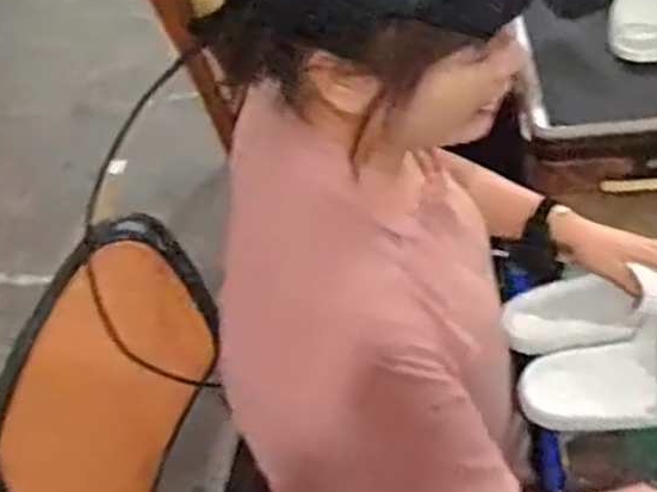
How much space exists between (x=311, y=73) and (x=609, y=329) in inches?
19.25

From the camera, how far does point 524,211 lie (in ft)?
3.278

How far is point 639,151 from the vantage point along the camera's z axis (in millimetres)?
1116

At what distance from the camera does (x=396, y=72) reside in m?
0.616

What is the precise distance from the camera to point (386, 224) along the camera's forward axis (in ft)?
2.384

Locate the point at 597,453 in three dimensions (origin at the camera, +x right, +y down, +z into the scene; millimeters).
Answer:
(275, 213, 882)

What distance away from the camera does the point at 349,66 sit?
637mm

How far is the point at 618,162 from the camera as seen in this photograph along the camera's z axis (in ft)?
3.665

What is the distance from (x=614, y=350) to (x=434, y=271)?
292 millimetres

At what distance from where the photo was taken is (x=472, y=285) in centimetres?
79.9

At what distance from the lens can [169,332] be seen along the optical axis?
130.7cm

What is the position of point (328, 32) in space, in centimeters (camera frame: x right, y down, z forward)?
(0.1, -15.2, 62.6)

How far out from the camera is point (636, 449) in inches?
34.18

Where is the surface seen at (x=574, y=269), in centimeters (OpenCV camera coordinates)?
(29.5, 3.0, 102.6)
